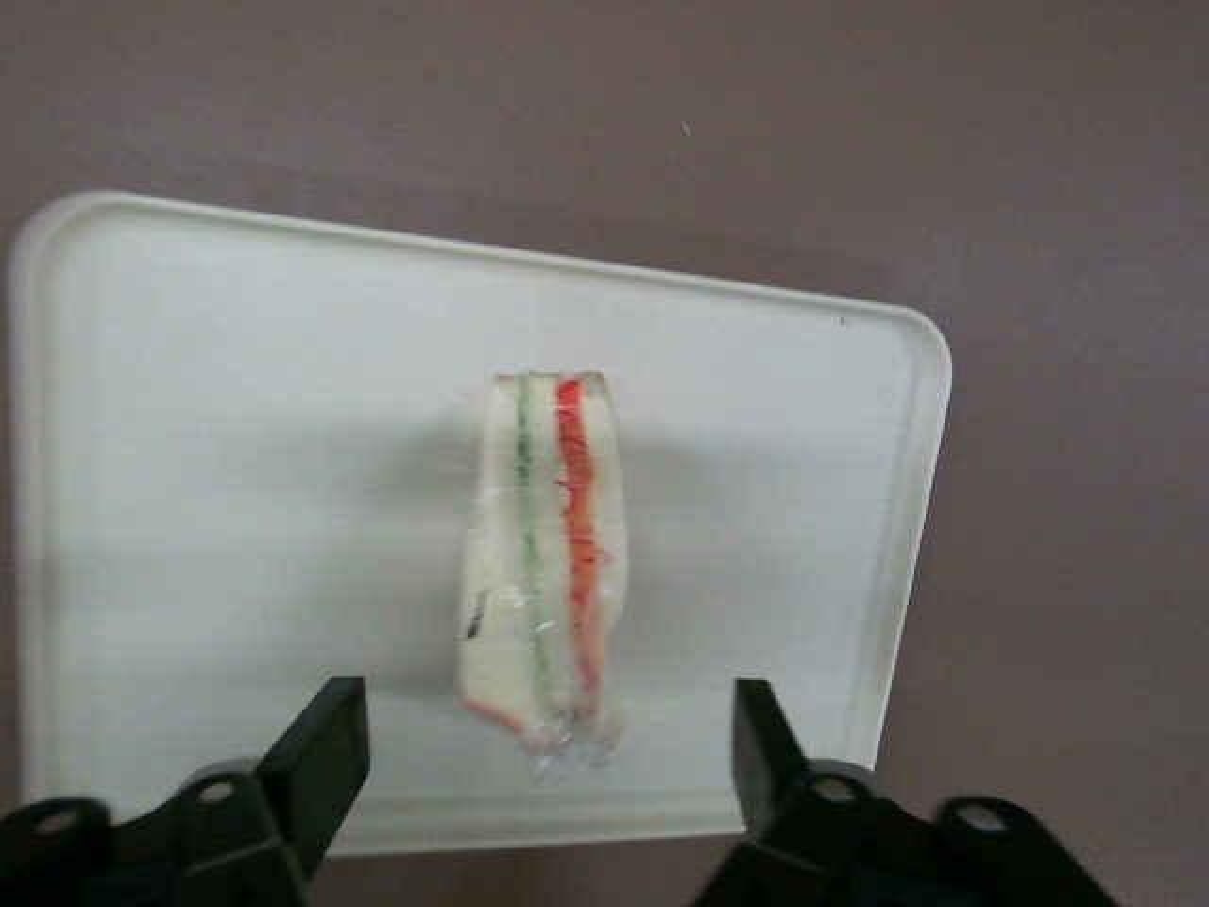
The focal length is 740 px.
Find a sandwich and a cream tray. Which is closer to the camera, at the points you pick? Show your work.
Sandwich: at (539, 588), depth ≈ 25.3 cm
Cream tray: at (227, 475), depth ≈ 28.1 cm
Comparison: 25.3 < 28.1
Closer: sandwich
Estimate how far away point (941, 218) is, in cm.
33.3
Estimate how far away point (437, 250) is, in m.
0.284
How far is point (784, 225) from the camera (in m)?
0.316
